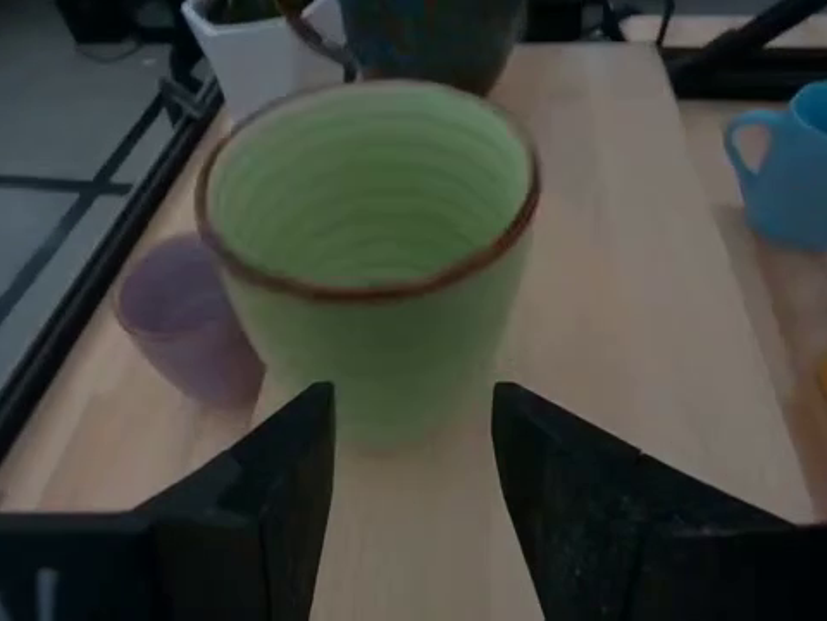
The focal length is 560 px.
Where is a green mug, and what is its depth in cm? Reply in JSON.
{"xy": [371, 187], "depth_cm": 18.5}
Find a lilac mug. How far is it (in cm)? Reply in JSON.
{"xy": [174, 313], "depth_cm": 36.8}
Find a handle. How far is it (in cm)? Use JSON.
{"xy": [760, 118], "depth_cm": 41.2}
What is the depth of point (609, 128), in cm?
31.4
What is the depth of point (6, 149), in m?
2.20
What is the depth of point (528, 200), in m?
0.14
